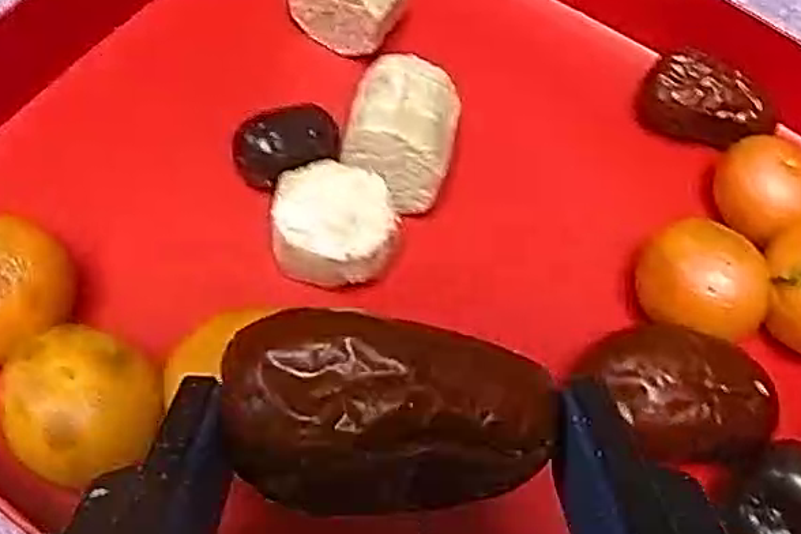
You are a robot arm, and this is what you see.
First claim: the small dark fruit at (x=285, y=145) is nearer the camera than the wrinkled red date. Second claim: the wrinkled red date is nearer the camera than the small dark fruit at (x=285, y=145). Which is false, the second claim or the first claim? the first claim
After rotating the image 180 degrees, would the wrinkled red date be shown lower than the small dark fruit at (x=285, y=145)? no
Is the red tray at (x=71, y=130) farther from the right or left edge of the photo? right
